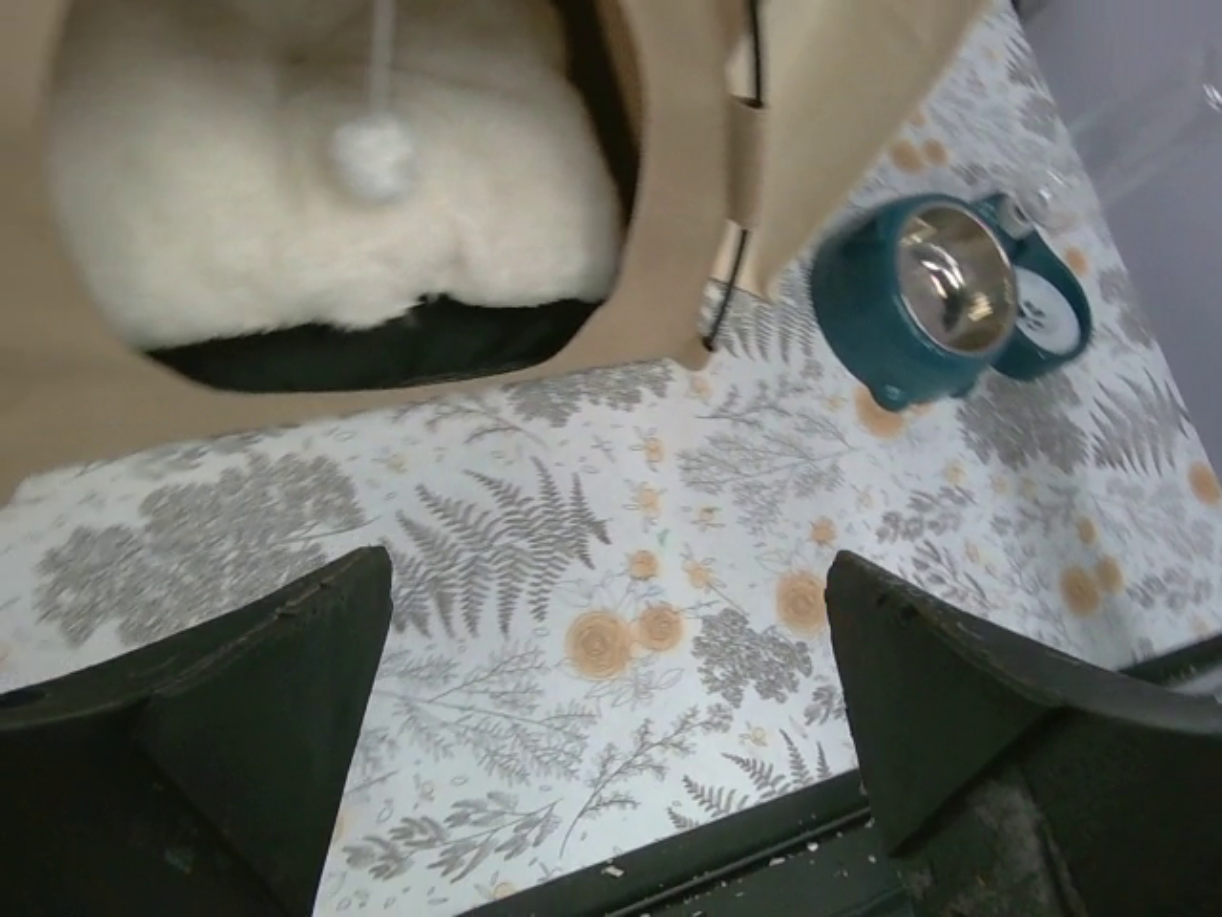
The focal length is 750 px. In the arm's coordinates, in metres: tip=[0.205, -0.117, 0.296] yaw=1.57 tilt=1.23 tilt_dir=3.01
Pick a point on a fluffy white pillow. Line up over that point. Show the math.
Fluffy white pillow: at (214, 224)
Going straight down, the gripper lands at: (427, 664)
Offset right in the image ≈ -0.122 m
Offset up in the image ≈ 0.179 m
Image right, in the arm's axes = (cos(yaw), sin(yaw)) = (cos(1.57), sin(1.57)) = (0.001, 1.000)
Image up, in the arm's axes = (-sin(yaw), cos(yaw)) = (-1.000, 0.001)
Move = offset right × image right + offset up × image up = -0.122 × (0.001, 1.000) + 0.179 × (-1.000, 0.001) = (-0.179, -0.122) m
Target = tip + move = (0.205, -0.117) + (-0.179, -0.122) = (0.026, -0.239) m
Length of the move = √((-0.179)² + (-0.122)²) = 0.217 m
Lined up before moving (within 0.02 m)? 0.217 ≥ 0.02, so no
